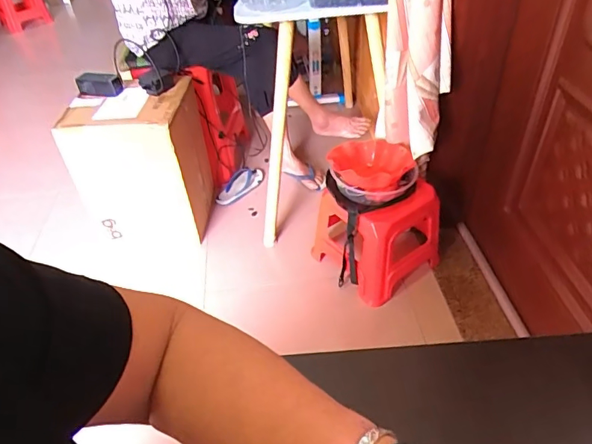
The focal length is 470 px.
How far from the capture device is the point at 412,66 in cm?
123.1

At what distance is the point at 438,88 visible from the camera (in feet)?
3.846

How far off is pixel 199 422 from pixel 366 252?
1064 mm

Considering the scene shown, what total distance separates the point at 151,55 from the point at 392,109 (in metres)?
0.787

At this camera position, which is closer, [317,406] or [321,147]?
[317,406]

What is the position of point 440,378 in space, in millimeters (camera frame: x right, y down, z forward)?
(120, 130, 388)

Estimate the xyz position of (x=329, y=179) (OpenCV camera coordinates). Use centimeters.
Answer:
(9.8, -12.3, 135.1)

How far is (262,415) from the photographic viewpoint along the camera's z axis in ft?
0.931

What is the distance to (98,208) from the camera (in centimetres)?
153.9

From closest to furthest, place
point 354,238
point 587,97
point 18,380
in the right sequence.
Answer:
point 18,380, point 587,97, point 354,238

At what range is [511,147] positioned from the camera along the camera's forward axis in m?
1.493

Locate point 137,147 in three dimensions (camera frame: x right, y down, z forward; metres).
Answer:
(-0.470, -0.222, 1.387)

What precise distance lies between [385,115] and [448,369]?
106.4cm

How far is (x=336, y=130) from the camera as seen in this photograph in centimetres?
179.9

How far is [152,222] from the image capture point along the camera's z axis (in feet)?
5.119

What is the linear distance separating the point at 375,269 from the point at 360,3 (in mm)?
702

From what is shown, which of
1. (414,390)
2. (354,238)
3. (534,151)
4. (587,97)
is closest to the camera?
(414,390)

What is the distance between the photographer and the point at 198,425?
302 millimetres

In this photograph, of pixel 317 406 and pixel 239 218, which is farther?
pixel 239 218

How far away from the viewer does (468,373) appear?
0.385m

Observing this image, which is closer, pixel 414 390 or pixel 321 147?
pixel 414 390

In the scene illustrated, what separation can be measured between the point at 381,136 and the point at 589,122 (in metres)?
0.631

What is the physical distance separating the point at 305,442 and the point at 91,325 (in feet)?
0.530
